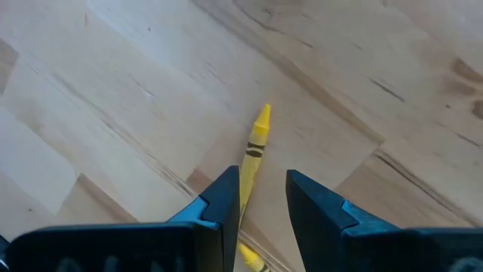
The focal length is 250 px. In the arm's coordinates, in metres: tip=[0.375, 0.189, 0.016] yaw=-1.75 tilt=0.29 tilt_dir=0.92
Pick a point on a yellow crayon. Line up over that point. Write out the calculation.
Yellow crayon: at (258, 140)
Going straight down, the gripper lands at: (276, 161)
Offset right in the image ~ -0.009 m
Offset up in the image ~ 0.012 m
Image right, in the arm's axes = (cos(yaw), sin(yaw)) = (cos(-1.75), sin(-1.75)) = (-0.178, -0.984)
Image up, in the arm's axes = (-sin(yaw), cos(yaw)) = (0.984, -0.178)
Move = offset right * image right + offset up * image up = -0.009 * (-0.178, -0.984) + 0.012 * (0.984, -0.178) = (0.013, 0.007) m
New position = tip + move = (0.375, 0.189) + (0.013, 0.007) = (0.388, 0.196) m
Length of the move = sqrt(0.013**2 + 0.007**2) = 0.015 m
Lined up to begin with (within 0.02 m)? 0.015 < 0.02, so yes
